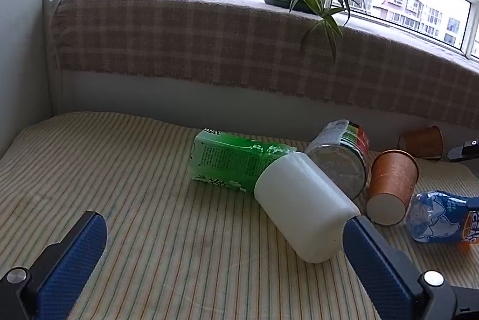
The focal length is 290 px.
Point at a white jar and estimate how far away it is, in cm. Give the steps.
Location: (300, 198)
Endpoints: (278, 228), (335, 184)
Span in the image = √((335 − 278)² + (228 − 184)²) = 72 px
Physical span ≈ 6.8 cm
Depth = focal length × physical span / span in the image = 290 × 6.8 / 72 = 27.4 cm
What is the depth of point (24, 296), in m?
0.06
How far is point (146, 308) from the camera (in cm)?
19.5
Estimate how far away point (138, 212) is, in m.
0.29
